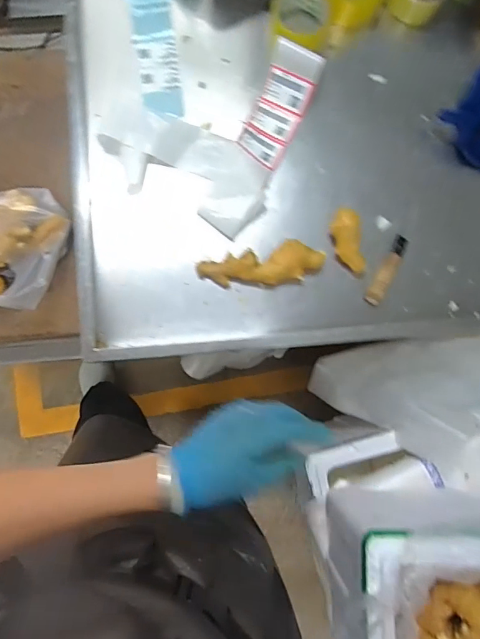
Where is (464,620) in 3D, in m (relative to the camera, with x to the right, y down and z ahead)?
(0.278, 0.373, 0.546)

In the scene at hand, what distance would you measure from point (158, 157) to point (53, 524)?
0.507 m

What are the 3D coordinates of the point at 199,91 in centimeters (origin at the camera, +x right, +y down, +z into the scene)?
(-6.3, -35.7, 67.6)

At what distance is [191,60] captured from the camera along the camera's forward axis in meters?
0.681

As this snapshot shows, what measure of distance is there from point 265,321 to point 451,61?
0.510m

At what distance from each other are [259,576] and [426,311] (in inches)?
16.98

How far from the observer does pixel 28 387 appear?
1.356 meters

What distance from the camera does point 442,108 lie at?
66.5 cm

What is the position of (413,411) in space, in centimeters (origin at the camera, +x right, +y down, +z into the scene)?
(28.8, 15.3, 72.5)

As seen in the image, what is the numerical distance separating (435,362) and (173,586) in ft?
1.717

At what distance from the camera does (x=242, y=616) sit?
394 millimetres

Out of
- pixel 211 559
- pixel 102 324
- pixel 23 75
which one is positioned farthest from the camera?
pixel 23 75

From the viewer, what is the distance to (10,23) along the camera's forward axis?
100.6 cm

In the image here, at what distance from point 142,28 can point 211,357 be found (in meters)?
0.539

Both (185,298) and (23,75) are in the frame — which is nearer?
(185,298)

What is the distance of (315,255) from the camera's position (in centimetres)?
61.5

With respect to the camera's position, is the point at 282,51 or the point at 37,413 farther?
the point at 37,413

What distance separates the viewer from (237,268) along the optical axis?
0.628 meters

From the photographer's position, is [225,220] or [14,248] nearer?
[225,220]

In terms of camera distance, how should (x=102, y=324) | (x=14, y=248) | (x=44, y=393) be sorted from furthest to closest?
1. (x=44, y=393)
2. (x=14, y=248)
3. (x=102, y=324)

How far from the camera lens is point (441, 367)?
2.299 feet

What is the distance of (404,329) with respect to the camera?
0.666 meters

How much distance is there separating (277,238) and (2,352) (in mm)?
655
